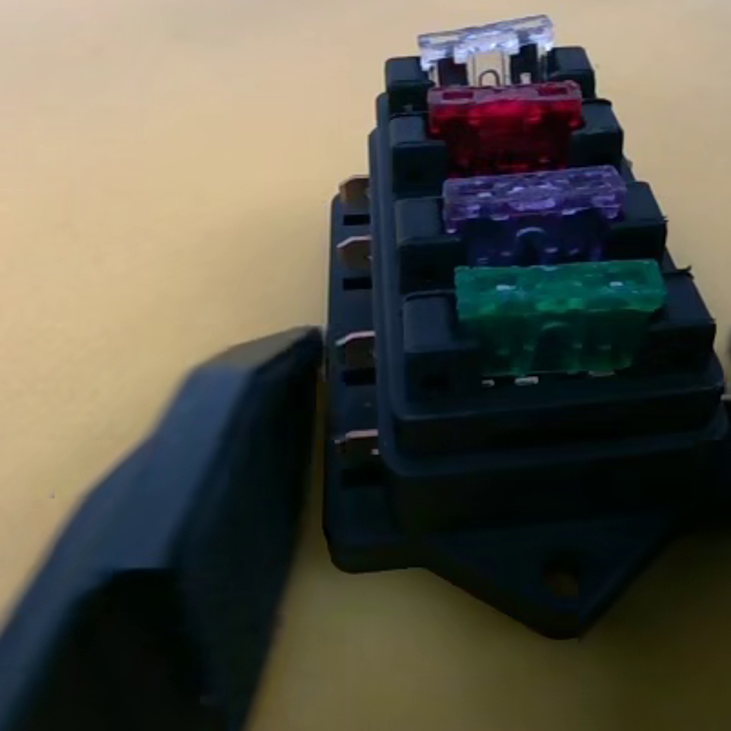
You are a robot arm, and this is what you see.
Say how far the red fuse at (500, 130) is from the green fuse at (557, 317). Give it in inches. Answer in JSON.
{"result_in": 1.5}
Distance of the green fuse at (557, 317) from the lens, in inches? Answer in JSON.
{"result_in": 2.9}
I need the width of the green fuse at (557, 317). Give it in inches. Answer in JSON.
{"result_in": 0.4}
What size is the green fuse at (557, 317) along its longest edge, in inches? Answer in JSON.
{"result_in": 0.8}
